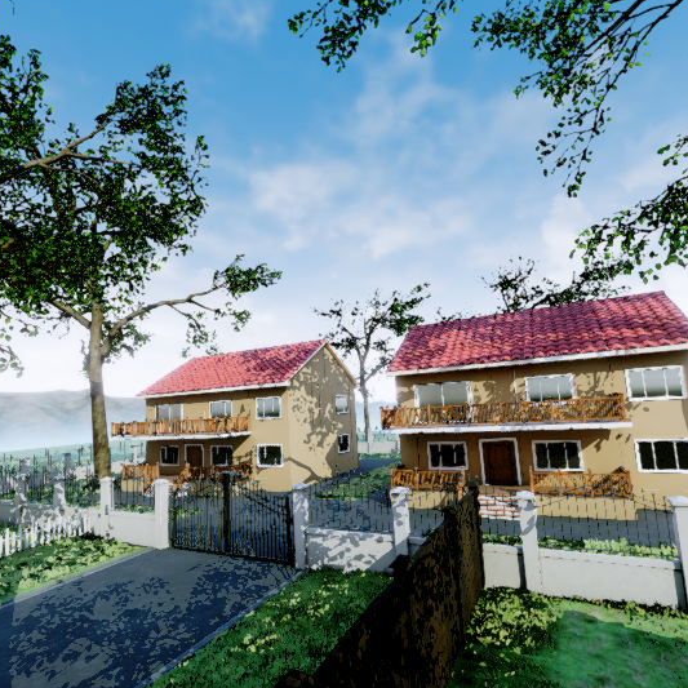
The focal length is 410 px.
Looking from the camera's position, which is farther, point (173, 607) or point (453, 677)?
point (173, 607)

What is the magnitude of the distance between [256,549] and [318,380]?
16.4 metres

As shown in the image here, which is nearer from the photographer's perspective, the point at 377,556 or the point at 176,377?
the point at 377,556

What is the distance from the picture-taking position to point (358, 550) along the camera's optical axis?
475 inches

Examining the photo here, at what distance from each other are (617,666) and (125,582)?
12.6 metres

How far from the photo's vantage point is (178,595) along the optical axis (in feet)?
36.5

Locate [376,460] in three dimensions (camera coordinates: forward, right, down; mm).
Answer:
(37525, 2945, 10761)

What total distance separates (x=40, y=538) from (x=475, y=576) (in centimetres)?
1626

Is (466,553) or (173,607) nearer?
(466,553)

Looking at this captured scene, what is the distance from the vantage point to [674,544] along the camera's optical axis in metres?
13.1

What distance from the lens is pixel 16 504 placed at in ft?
65.0

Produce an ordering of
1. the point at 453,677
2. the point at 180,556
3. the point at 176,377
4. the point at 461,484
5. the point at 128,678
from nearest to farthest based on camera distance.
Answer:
the point at 453,677, the point at 128,678, the point at 180,556, the point at 461,484, the point at 176,377

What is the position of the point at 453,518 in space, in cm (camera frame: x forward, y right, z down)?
(814, 219, 350)

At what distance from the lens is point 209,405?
93.4 feet

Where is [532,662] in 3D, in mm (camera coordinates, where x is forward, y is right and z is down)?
(7105, 3327, 5649)

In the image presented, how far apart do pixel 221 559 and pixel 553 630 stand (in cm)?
1024

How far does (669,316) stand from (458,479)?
12285 millimetres

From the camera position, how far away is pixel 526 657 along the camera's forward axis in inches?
287

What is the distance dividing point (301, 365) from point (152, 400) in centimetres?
1269

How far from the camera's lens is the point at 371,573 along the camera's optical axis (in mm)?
11586

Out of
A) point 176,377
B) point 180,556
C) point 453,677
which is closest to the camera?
point 453,677

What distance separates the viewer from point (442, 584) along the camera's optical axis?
7.10 m

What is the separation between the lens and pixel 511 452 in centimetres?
1977
